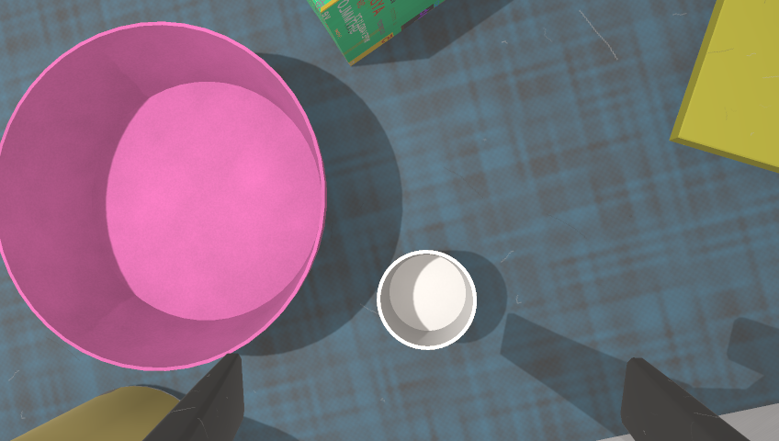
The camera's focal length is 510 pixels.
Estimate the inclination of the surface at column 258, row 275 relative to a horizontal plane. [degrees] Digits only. 0
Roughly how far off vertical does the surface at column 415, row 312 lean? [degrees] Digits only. 90
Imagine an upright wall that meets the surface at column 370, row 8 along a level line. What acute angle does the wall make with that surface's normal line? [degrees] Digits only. 90
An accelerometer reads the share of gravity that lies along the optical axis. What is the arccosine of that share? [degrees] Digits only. 5
